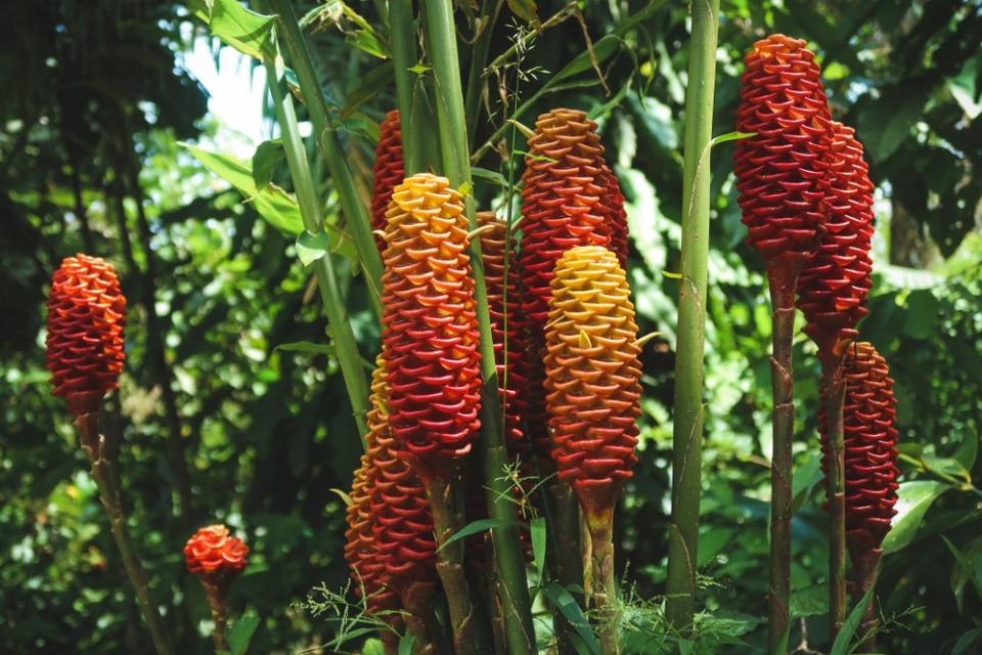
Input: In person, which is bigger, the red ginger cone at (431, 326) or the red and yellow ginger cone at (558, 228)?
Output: The red and yellow ginger cone.
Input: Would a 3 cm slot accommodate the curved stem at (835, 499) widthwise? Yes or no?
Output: yes
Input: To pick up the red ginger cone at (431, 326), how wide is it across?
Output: 6.7 cm, roughly.
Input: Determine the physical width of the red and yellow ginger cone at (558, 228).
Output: Maybe 8.0 cm.
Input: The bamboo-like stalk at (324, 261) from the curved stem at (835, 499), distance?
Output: I get 45.9 cm.
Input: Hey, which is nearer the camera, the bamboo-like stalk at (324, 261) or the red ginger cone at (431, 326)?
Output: The red ginger cone, it seems.
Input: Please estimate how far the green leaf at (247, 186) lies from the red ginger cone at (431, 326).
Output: I get 29.9 cm.
